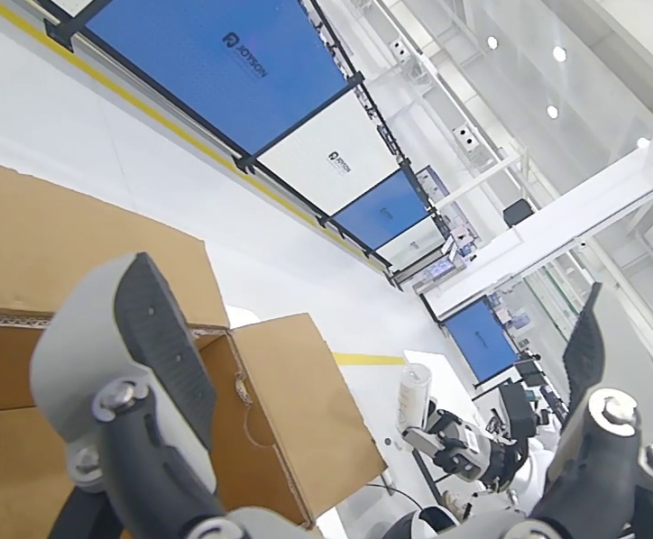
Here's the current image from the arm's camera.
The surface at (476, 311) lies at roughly 607 cm from the camera.
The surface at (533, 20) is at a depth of 558 cm.
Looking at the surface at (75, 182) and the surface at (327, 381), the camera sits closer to the surface at (327, 381).
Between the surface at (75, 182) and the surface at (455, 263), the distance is 512 cm.
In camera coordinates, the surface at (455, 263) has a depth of 599 cm.
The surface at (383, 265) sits 565 cm from the camera.
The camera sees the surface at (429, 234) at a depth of 550 cm.
